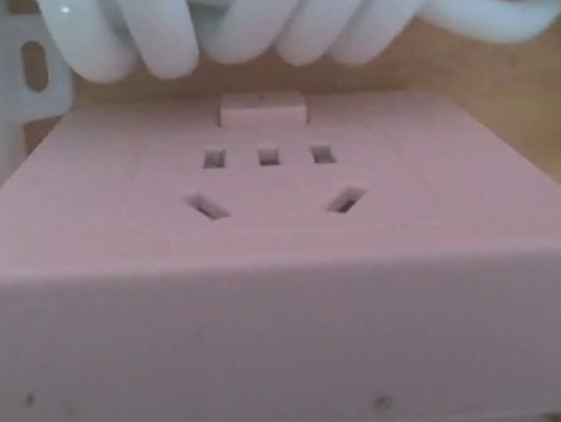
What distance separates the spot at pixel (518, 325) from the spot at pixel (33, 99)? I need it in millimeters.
Approximately 81 mm.

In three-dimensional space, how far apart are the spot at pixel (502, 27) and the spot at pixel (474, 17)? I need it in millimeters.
Around 7 mm, point to point.

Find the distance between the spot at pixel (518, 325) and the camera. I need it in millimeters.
It's about 65 mm away.

